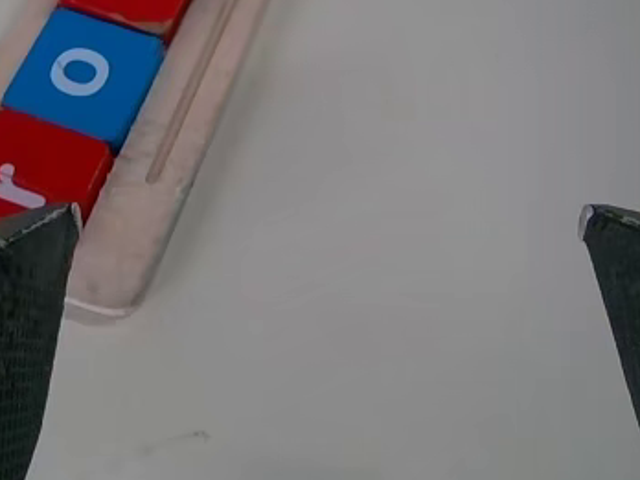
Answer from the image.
**Is the point at 0,405 at a shallower depth than the point at 309,195?
(a) No
(b) Yes**
b

**In this picture, how far from the camera is the point at 354,262?
(a) 0.363 metres
(b) 0.172 metres
(c) 0.081 metres
(d) 0.038 metres**
b

**Depth reading at the point at 302,113?
(a) 0.129 metres
(b) 0.182 metres**
b

**Let me know the depth of the point at 240,105.
(a) 0.270 metres
(b) 0.180 metres**
b

